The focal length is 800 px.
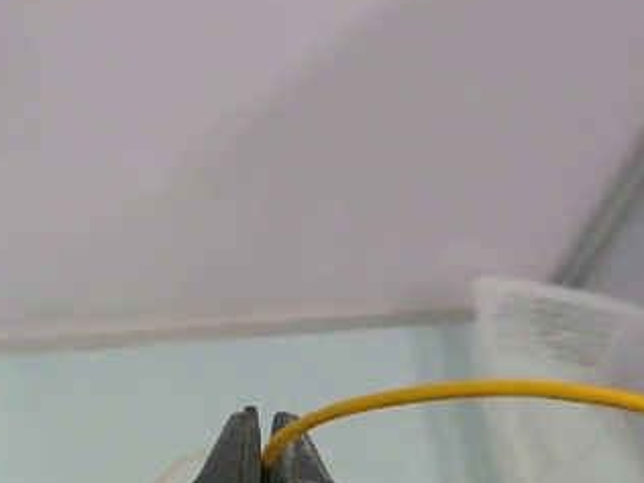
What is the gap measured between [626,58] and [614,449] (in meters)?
0.444

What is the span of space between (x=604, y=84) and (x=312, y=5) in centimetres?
37.9

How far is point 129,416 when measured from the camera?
2.561ft

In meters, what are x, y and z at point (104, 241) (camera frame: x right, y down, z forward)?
(-0.218, 0.001, 0.794)

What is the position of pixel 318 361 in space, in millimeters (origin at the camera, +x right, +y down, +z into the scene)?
(-4, 141, 921)

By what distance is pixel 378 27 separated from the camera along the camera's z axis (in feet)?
2.470

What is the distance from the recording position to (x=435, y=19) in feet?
2.534

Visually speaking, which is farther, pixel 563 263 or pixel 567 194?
pixel 563 263

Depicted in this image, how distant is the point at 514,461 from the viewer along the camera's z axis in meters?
0.759

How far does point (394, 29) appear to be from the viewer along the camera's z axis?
761 millimetres

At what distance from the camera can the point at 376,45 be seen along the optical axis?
76.5 cm

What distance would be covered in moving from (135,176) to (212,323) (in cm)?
23.4

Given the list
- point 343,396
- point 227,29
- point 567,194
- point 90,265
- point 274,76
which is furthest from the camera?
point 567,194

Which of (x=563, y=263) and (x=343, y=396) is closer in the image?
(x=343, y=396)

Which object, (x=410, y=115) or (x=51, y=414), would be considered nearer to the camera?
(x=51, y=414)

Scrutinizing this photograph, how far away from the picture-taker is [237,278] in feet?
2.944

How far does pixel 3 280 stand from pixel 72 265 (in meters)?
0.069

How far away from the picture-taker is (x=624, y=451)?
3.097 feet

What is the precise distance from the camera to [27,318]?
819mm

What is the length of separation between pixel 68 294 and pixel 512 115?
0.512 m

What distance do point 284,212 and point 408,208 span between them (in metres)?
0.155

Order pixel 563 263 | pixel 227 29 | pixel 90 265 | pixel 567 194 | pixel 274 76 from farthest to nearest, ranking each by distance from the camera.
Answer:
pixel 563 263 > pixel 567 194 > pixel 90 265 > pixel 274 76 > pixel 227 29

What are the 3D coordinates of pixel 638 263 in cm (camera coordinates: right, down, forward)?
(40.3, 3.1, 104.0)
